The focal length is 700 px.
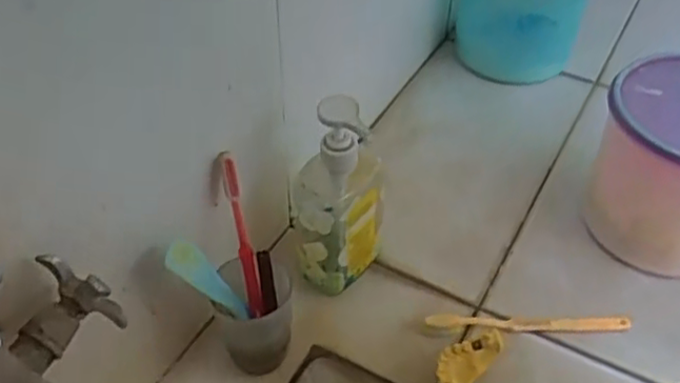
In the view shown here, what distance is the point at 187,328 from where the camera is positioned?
60.0 cm

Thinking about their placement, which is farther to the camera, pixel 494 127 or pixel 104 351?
pixel 494 127

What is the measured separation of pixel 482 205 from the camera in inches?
28.39

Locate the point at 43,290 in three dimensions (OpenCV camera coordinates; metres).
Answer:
(-0.179, 0.060, 0.422)

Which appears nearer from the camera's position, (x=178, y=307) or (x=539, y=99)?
(x=178, y=307)

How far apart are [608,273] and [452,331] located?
176 mm

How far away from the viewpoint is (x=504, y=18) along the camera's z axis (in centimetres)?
86.1

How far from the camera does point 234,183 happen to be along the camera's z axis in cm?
54.7

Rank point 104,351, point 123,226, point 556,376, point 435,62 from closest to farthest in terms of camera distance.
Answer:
point 123,226
point 104,351
point 556,376
point 435,62

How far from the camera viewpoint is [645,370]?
2.030 ft

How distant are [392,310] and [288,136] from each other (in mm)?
189

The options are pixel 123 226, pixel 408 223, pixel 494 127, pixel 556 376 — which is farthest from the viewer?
pixel 494 127

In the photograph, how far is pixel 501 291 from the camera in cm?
66.0

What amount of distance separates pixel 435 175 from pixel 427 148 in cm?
4.7

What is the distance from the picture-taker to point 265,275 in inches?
22.50

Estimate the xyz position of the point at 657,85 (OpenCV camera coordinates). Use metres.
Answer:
(0.286, -0.095, 0.628)

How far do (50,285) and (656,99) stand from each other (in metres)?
0.513

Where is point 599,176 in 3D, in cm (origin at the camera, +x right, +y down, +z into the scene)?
(25.2, -1.5, 67.6)

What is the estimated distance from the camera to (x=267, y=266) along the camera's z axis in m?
0.570

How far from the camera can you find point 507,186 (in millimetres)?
749

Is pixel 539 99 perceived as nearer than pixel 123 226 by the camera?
No

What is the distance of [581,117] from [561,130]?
0.038 meters

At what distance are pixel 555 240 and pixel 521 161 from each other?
11.5cm
